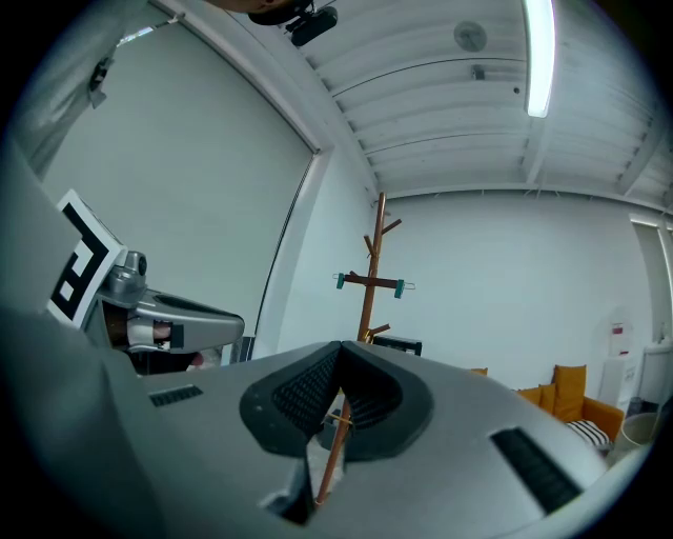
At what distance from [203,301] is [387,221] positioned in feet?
6.746

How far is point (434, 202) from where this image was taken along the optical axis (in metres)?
1.756

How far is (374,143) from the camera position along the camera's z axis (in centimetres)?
150.8

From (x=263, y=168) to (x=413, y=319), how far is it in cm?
183.9

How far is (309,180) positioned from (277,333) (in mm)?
1206

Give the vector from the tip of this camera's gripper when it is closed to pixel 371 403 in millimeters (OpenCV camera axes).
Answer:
(23, 16, -42)

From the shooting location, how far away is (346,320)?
150.5cm

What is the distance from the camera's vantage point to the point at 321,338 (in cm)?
117.4

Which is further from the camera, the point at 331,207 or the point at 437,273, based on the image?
the point at 437,273

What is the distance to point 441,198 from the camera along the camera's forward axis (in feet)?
5.659

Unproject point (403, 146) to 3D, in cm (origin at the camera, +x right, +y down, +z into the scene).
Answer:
(69.5, -130.7, 144.0)

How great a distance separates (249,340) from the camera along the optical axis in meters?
0.933

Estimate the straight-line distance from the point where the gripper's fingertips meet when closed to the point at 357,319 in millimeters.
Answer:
1692

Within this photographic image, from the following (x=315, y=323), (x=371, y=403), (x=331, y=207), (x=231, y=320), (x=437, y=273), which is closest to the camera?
(x=371, y=403)

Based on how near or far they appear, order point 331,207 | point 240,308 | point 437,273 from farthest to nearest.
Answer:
1. point 437,273
2. point 331,207
3. point 240,308

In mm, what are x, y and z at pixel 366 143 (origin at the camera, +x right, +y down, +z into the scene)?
(299, -1385, 1532)

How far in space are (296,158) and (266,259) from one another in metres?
0.930

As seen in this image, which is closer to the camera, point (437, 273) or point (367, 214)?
point (437, 273)

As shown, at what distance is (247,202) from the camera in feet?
2.942

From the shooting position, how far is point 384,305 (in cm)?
165.9

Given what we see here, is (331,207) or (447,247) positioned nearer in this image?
(331,207)

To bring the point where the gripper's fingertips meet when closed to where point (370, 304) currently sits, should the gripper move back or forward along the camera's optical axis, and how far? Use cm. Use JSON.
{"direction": "forward", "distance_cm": 44.5}

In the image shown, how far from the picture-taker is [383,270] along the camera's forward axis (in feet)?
5.965

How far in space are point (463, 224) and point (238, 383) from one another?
6.858ft

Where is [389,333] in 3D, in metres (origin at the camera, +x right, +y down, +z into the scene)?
(0.508, 0.692, 1.519)

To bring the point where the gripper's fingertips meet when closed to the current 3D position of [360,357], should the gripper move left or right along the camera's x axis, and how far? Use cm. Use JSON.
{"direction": "right", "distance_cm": 1.8}

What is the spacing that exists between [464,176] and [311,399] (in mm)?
2363
